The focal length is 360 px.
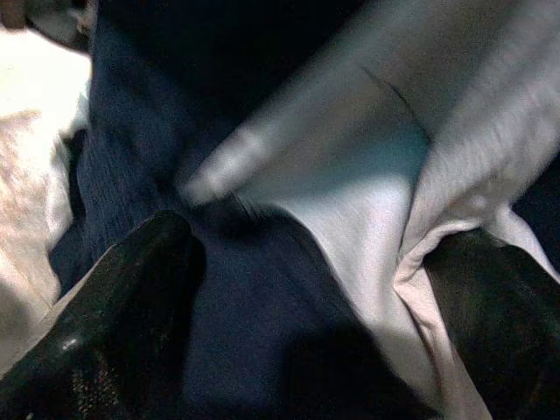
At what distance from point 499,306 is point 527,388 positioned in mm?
14

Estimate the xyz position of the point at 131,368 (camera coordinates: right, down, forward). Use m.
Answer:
(-0.027, 0.029, 0.064)

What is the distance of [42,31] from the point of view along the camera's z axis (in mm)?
866

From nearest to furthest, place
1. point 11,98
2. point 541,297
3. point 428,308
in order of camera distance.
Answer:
point 541,297 < point 428,308 < point 11,98

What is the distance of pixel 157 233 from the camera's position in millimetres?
79

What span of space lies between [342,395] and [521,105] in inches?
2.92

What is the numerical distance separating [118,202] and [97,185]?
0.45 inches

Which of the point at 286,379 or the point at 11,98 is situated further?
the point at 11,98

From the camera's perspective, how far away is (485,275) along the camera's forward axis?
0.073 m

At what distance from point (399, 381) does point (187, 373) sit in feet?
0.174

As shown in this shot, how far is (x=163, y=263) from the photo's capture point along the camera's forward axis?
77 mm

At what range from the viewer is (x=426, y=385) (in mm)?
86

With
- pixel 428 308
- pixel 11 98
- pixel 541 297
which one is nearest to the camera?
pixel 541 297

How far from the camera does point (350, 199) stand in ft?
0.325

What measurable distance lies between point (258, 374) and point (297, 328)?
15mm

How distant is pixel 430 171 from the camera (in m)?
0.084

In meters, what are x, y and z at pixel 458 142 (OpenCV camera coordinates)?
(0.038, -0.014, 0.076)

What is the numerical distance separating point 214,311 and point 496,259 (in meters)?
0.067

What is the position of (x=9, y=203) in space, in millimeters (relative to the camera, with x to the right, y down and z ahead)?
(-555, -11, 713)

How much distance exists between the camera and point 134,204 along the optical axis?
10.6 centimetres

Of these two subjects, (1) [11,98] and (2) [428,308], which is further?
(1) [11,98]

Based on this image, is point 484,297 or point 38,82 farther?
point 38,82

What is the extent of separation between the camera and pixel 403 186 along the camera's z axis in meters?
0.095
